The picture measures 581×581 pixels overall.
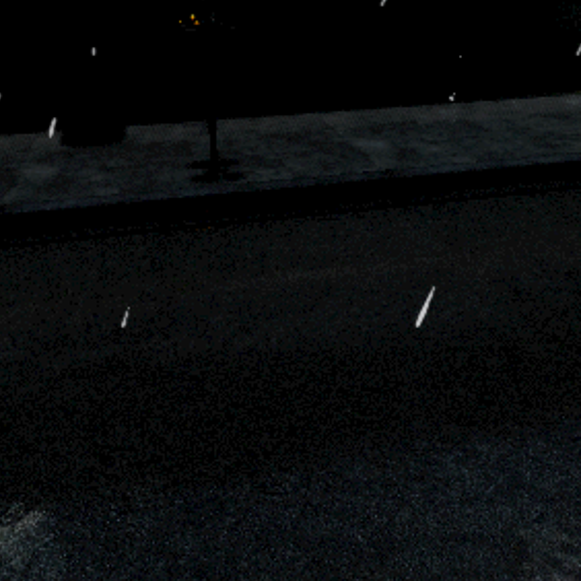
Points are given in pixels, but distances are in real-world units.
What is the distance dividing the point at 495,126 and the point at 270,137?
389 cm

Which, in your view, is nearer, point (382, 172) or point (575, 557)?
point (575, 557)

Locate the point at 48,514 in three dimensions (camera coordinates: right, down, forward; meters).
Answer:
(-1.43, 1.27, 4.16)

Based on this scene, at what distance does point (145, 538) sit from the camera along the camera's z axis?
3.99 meters

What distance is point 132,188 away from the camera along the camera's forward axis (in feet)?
28.0

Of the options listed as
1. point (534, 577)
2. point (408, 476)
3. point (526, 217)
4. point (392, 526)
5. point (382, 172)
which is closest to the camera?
point (534, 577)

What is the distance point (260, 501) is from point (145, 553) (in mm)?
713

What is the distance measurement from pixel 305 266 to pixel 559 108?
793cm

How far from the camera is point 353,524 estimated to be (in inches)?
159

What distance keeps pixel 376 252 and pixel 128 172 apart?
3952 millimetres

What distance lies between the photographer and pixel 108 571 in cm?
381

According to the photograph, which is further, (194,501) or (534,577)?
(194,501)

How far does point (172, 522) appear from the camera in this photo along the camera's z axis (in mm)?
4087

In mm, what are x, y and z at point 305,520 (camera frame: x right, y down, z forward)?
(88, 1281, 4081)

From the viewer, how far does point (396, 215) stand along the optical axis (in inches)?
324

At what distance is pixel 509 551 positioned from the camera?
152 inches

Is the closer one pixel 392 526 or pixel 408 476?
pixel 392 526

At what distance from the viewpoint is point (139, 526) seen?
160 inches

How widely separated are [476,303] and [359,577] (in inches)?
125

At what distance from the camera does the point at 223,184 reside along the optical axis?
8611 millimetres

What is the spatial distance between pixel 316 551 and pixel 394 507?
556 mm

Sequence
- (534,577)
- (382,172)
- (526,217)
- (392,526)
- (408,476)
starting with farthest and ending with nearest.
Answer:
(382,172) → (526,217) → (408,476) → (392,526) → (534,577)

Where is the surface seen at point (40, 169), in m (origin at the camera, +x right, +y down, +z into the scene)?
(-3.62, -1.80, 9.35)
